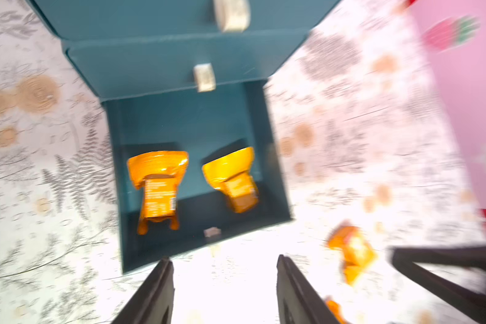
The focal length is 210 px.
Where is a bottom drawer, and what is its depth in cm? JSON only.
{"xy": [208, 124], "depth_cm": 28.6}
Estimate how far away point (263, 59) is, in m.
0.19
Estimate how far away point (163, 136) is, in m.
0.27
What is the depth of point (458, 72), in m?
0.47
